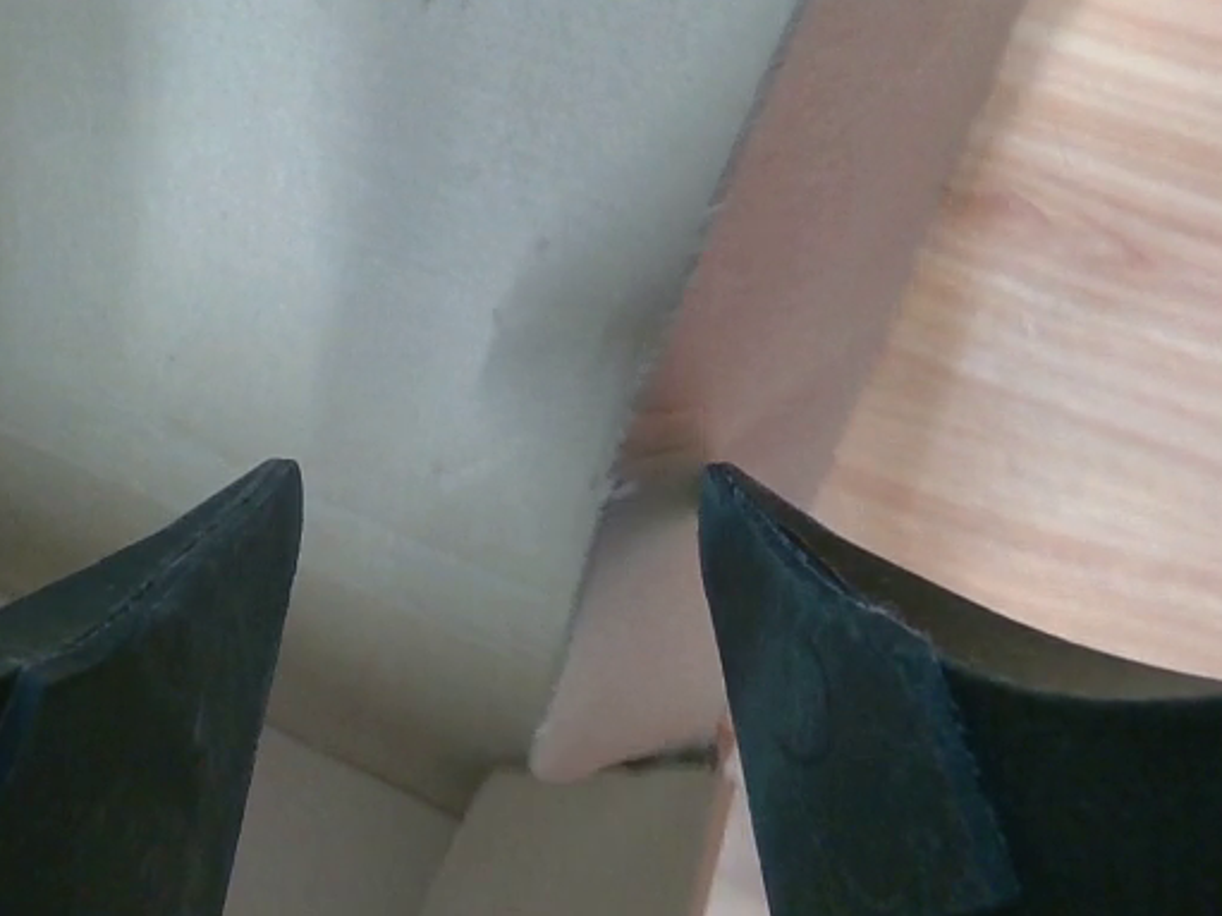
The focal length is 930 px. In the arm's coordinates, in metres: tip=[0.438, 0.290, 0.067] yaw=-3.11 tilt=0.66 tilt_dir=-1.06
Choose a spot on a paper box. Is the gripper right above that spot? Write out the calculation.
Paper box: pixel (338, 132)
Spot straight below the gripper: (549, 395)
Gap right in the picture ≈ -0.044 m
Gap up in the picture ≈ 0.052 m
Picture right, in the arm's axes = (cos(yaw), sin(yaw)) = (cos(-3.11), sin(-3.11)) = (-1.000, -0.032)
Picture up, in the arm's axes = (-sin(yaw), cos(yaw)) = (0.032, -1.000)
Move = gap right · picture right + gap up · picture up = -0.044 · (-1.000, -0.032) + 0.052 · (0.032, -1.000) = (0.046, -0.051) m
Target = tip + move = (0.438, 0.290) + (0.046, -0.051) = (0.484, 0.239) m
Distance to move = √(0.046² + (-0.051)²) = 0.069 m
Lined up (within 0.02 m)? 0.069 ≥ 0.02, so no
